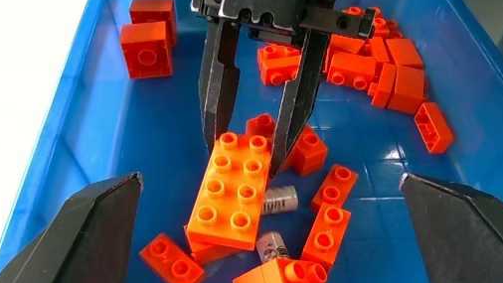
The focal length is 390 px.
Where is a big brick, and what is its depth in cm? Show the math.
Position in the image: (231, 201)
Endpoints: (202, 184), (263, 195)
Apparent span = √((263 − 202)² + (195 − 184)²) = 62 px
True span ≈ 2.9 cm
Distance = focal length × true span ÷ apparent span = 390 × 2.9 ÷ 62 = 18.2 cm
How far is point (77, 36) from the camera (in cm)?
21.4
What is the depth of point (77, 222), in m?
0.070
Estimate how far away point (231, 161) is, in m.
0.191
